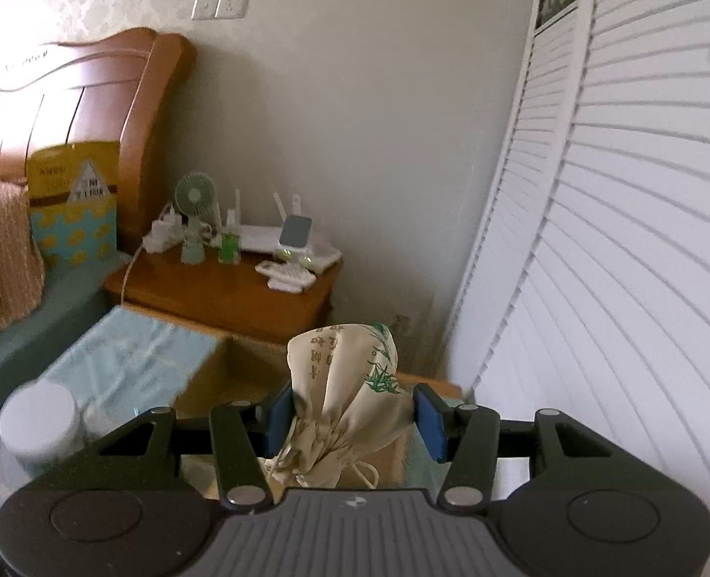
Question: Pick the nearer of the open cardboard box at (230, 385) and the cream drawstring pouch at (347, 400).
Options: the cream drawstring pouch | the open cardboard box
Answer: the cream drawstring pouch

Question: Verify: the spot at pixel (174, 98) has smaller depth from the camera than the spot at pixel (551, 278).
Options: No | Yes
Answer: No

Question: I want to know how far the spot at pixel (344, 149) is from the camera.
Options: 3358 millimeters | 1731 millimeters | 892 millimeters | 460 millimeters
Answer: 892 millimeters

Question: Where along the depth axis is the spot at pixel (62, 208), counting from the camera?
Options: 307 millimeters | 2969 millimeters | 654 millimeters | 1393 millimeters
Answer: 654 millimeters

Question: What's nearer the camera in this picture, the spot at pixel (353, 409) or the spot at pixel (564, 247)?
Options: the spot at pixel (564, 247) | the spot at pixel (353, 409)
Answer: the spot at pixel (353, 409)

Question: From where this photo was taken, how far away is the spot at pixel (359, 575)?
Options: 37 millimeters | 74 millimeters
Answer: 37 millimeters

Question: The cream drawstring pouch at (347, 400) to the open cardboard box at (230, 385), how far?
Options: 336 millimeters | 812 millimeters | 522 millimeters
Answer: 336 millimeters

